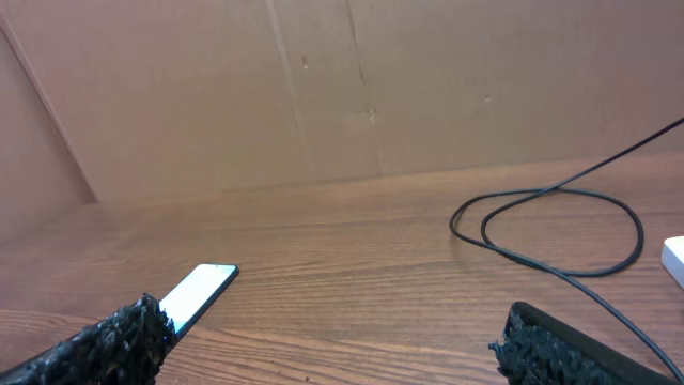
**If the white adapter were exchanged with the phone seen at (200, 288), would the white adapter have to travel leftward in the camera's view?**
yes

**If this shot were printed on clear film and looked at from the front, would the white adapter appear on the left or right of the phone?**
right

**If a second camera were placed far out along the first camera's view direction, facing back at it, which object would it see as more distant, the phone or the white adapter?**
the white adapter

